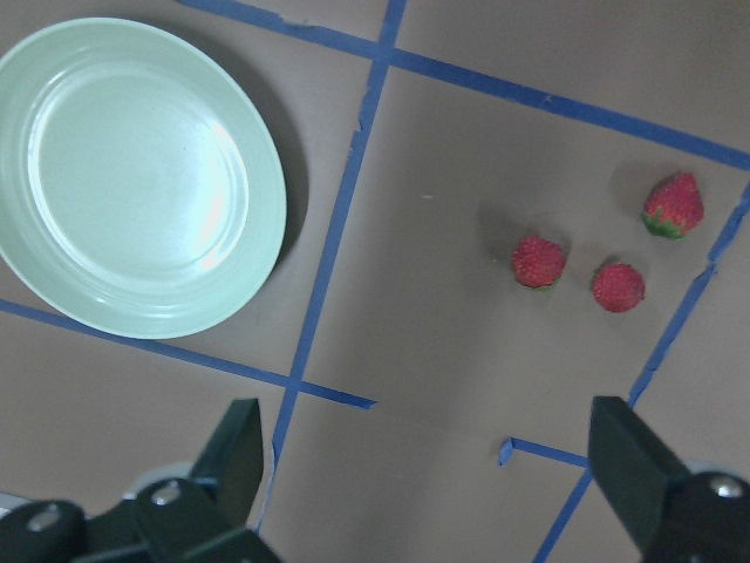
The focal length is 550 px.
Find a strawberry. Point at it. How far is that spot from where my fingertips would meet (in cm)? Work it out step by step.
Where the fingertips would meet: at (423, 413), depth ≈ 15.9 cm
Strawberry: at (673, 210), depth ≈ 31.5 cm
Ahead = object depth − fingertip depth = 31.5 − 15.9 = 15.6 cm
Right of the fingertips ≈ 15.5 cm
Down from the fingertips ≈ -7.9 cm
Distance = √(ahead² + right² + down²) = √(15.6² + 15.5² + (-7.9)²) = 23.4 cm
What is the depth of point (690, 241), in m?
0.35
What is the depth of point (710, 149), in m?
0.32
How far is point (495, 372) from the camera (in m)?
0.39
